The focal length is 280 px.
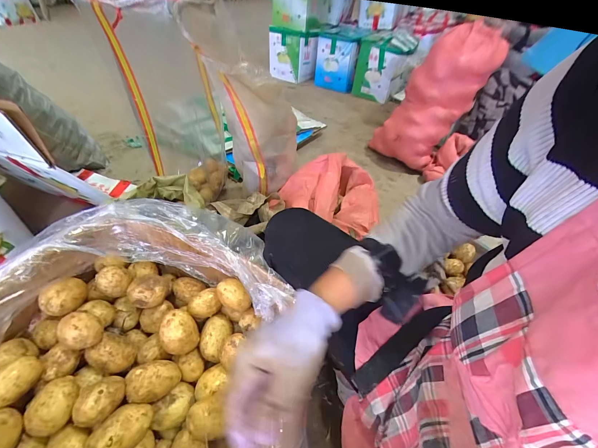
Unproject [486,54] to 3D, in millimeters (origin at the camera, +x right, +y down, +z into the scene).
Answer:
(742, -672, 1093)

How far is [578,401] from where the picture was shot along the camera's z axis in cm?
15.1

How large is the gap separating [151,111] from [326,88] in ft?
3.938

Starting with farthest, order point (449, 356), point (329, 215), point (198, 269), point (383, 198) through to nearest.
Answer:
point (383, 198) > point (329, 215) > point (198, 269) > point (449, 356)

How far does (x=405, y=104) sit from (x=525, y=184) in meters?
1.178

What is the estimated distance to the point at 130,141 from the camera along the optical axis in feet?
4.133

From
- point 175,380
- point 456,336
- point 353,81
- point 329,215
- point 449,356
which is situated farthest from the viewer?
point 353,81

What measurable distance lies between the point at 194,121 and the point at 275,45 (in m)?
0.674

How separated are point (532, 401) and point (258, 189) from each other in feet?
2.430

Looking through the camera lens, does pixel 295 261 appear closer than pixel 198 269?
Yes

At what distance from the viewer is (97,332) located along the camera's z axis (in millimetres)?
444

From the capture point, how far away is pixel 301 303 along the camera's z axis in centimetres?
31.4

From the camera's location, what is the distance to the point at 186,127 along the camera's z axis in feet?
4.111

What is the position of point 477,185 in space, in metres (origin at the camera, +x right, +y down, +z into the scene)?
(0.173, -0.037, 0.268)

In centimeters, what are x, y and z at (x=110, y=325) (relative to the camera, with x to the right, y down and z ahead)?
(-34.7, 18.6, 51.1)

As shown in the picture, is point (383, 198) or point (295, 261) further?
point (383, 198)

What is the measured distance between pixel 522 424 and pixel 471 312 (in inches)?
3.45

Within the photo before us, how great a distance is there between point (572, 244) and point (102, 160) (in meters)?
1.386

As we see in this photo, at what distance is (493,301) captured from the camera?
0.230 metres

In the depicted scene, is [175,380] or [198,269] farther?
[198,269]

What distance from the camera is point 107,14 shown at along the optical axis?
567 mm

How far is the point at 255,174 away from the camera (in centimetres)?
77.6

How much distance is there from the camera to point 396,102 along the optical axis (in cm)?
201.1
